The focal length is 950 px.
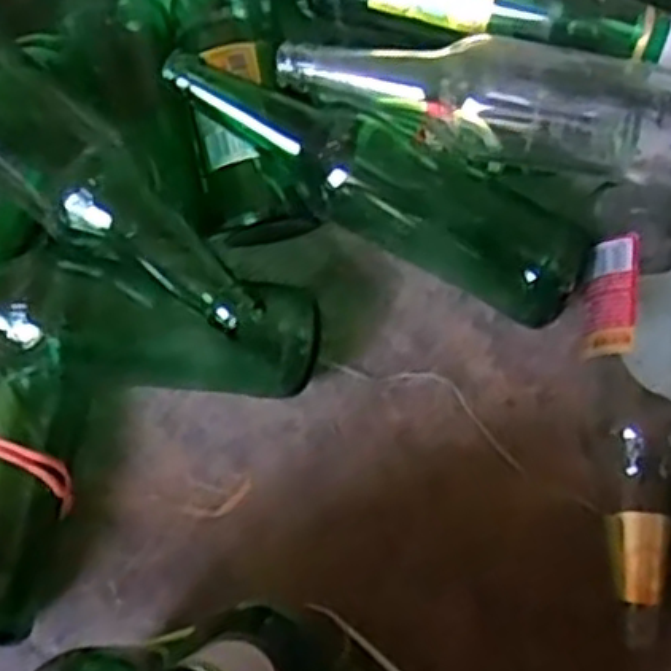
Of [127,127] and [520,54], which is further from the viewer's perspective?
[127,127]

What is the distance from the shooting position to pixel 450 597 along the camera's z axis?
54.2 centimetres

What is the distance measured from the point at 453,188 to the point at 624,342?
136 mm

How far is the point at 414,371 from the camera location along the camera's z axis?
0.584 metres

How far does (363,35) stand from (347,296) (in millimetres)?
160

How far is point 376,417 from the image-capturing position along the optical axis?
0.579m

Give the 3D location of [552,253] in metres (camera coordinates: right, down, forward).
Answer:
(0.128, -0.048, 0.554)

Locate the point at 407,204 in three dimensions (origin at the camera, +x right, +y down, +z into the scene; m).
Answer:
(0.043, -0.078, 0.563)

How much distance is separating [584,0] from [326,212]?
0.635 feet

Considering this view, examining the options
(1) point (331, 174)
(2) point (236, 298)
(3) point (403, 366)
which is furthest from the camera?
(3) point (403, 366)

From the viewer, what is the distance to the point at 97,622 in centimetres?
56.1

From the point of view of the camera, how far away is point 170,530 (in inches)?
22.58

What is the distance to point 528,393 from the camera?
0.572m

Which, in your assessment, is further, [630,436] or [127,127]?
[127,127]

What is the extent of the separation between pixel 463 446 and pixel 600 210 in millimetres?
162

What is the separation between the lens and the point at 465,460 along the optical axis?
563 mm

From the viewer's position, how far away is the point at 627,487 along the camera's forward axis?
0.522 metres

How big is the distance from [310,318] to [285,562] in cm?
14.3

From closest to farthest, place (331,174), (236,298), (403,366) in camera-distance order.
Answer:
1. (236,298)
2. (331,174)
3. (403,366)

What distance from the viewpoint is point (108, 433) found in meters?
0.593

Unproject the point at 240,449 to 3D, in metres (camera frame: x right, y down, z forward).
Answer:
(-0.057, 0.068, 0.583)

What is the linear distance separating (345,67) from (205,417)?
0.743ft

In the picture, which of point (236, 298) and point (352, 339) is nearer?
point (236, 298)
